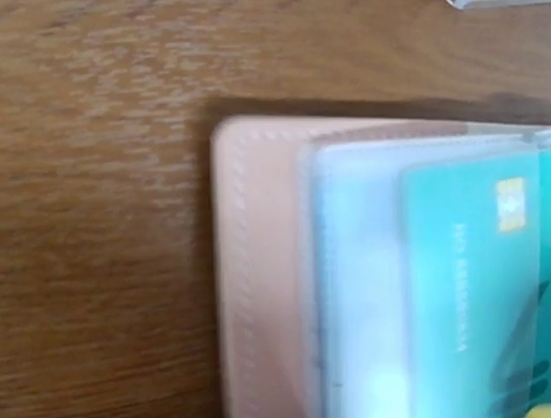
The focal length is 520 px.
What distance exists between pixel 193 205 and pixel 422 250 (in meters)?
0.043

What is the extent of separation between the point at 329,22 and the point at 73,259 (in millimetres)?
66

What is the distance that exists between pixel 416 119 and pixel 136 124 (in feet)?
0.192

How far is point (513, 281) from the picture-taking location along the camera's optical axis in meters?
0.102

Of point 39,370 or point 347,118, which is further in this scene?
point 347,118

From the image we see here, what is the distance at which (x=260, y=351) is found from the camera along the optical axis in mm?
91

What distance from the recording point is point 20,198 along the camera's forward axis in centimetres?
7.8

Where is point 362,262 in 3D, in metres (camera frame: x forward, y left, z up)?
(0.093, -0.016, -0.010)

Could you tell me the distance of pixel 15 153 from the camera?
0.078 m

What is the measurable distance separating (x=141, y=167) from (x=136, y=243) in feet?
0.042

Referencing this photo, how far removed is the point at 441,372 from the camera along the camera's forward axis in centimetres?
9.9

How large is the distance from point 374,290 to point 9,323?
0.065 metres

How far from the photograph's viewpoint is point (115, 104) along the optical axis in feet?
0.277

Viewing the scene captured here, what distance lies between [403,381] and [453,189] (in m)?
0.039

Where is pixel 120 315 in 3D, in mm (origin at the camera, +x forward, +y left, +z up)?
(86, 26, -19)

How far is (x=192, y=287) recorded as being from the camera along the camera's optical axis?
0.297ft

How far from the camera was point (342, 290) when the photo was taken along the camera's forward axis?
92 millimetres

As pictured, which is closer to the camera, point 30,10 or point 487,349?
point 30,10

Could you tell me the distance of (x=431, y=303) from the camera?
0.319 ft

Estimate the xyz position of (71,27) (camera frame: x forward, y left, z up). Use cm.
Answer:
(8.1, 3.5, 3.1)
